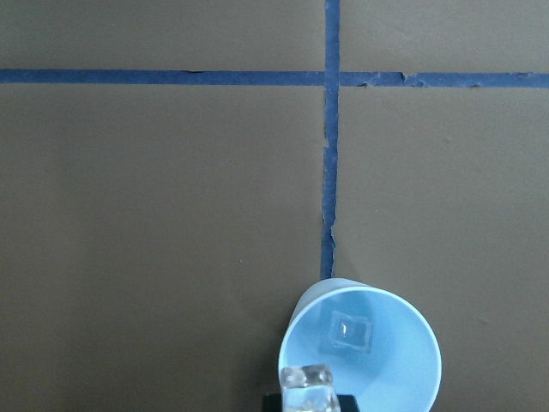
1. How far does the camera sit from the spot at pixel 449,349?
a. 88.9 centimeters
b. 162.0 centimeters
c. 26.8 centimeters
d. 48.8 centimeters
c.
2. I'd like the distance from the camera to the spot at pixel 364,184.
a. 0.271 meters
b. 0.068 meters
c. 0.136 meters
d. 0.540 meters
a.
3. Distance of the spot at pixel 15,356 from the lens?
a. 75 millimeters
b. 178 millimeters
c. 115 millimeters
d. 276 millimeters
d.
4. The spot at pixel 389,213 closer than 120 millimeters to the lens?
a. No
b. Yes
a.
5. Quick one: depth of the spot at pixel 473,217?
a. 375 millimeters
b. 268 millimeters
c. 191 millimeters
b.
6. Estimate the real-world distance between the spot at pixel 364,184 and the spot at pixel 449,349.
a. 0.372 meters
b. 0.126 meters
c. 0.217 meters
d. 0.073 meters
b.
